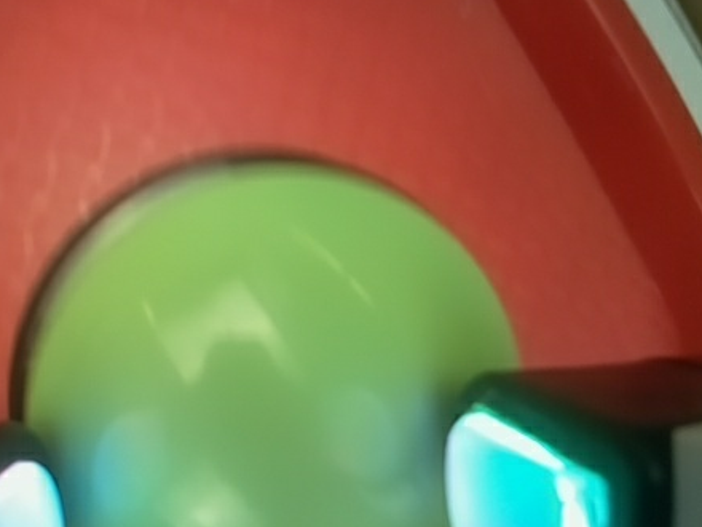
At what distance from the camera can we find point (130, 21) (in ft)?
0.317

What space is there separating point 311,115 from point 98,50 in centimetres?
4.4

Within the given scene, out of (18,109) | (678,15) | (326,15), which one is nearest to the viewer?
(18,109)

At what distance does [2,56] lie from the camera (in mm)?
88

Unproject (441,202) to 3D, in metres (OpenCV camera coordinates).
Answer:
(0.019, -0.013, 0.116)

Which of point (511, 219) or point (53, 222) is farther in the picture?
point (511, 219)

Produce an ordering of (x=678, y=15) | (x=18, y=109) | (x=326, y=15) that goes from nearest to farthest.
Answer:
(x=18, y=109) → (x=326, y=15) → (x=678, y=15)

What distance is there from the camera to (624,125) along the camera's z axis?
118mm

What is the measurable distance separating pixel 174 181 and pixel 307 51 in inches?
1.53

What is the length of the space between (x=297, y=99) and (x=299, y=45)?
12mm

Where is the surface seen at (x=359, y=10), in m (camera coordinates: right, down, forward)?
(0.002, -0.054, 0.113)

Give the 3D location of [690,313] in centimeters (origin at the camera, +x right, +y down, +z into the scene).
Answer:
(7.9, 1.2, 12.9)

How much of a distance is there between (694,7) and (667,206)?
0.211 ft

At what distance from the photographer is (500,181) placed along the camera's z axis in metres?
0.121

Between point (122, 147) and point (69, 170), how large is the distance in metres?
0.011

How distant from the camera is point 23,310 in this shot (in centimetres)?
8.6

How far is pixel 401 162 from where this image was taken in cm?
11.3

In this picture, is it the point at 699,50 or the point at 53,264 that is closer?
the point at 53,264

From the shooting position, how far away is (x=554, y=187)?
0.125 metres

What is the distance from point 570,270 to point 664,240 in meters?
0.022

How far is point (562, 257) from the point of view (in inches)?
4.90

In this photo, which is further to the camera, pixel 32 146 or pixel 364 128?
pixel 364 128

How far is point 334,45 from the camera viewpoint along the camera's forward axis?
110 millimetres
